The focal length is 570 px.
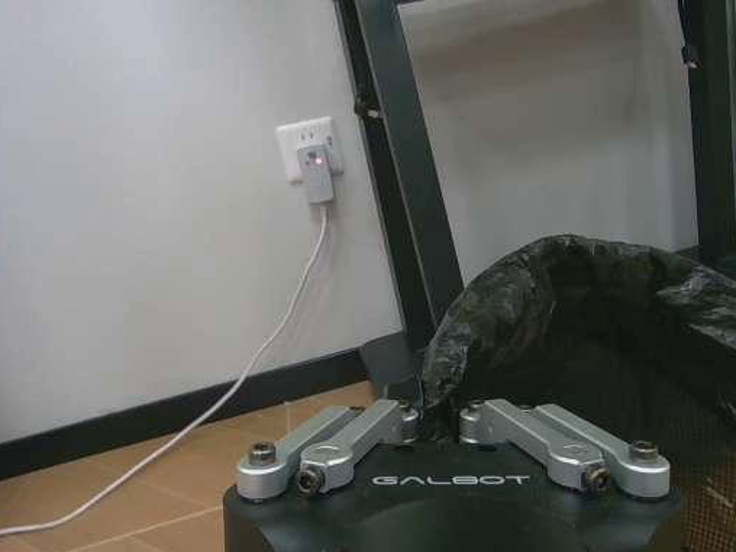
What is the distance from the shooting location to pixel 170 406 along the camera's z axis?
3.047ft

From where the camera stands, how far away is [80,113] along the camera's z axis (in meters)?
0.81

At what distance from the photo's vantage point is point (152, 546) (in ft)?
2.27

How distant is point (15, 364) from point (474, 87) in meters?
0.81

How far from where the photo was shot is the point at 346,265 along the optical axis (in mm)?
920

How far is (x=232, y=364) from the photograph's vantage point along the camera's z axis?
3.063 ft

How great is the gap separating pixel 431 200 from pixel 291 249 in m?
0.35

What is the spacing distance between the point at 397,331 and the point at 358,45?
1.508 ft

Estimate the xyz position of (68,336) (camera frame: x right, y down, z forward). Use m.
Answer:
(-0.450, 0.092, 0.887)

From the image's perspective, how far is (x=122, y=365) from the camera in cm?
91.0

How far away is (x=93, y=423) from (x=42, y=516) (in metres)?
0.15

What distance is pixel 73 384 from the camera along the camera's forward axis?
0.91 metres

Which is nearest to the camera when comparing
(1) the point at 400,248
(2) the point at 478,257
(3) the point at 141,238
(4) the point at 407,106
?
(4) the point at 407,106

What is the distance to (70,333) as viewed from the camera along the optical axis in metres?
0.89

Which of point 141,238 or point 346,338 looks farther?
point 346,338

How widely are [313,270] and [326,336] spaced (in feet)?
0.38

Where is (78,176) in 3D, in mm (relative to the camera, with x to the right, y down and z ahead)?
(-410, -142, 831)

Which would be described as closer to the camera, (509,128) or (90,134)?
(90,134)

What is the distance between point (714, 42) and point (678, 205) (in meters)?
0.29

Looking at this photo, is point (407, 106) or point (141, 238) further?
point (141, 238)

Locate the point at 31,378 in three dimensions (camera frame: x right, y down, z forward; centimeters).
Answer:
(-50.9, 15.6, 89.5)

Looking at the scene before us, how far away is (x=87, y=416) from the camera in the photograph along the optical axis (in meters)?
0.92

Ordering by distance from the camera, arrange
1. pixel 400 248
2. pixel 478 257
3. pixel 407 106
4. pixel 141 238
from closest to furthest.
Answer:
1. pixel 407 106
2. pixel 400 248
3. pixel 141 238
4. pixel 478 257
